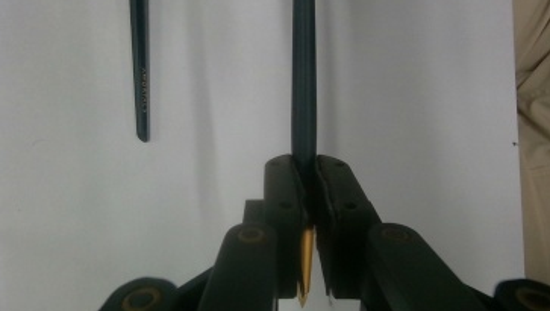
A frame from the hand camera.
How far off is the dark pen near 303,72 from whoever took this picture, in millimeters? Estimated at 93 mm.
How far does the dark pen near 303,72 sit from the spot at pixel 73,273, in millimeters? Looks like 162 mm.
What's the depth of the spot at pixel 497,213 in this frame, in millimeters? The depth is 177 mm.
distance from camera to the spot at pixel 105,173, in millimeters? Roughly 173 mm from the viewpoint.
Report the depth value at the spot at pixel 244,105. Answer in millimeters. It's roughly 177 mm from the lens.
